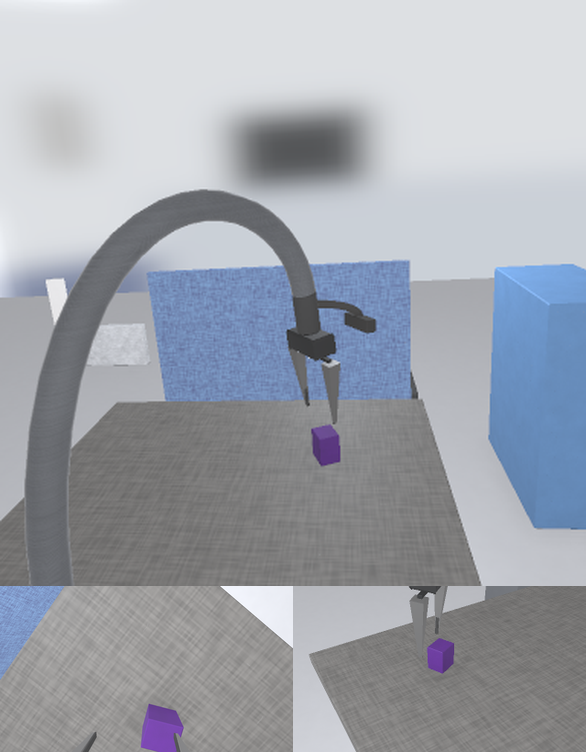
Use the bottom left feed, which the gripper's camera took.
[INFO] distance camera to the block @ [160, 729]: 6.7 inches
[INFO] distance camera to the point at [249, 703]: 8.6 inches
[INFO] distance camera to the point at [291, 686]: 8.4 inches
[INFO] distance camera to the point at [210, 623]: 8.2 inches
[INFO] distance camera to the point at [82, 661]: 8.5 inches
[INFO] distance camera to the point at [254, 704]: 8.6 inches
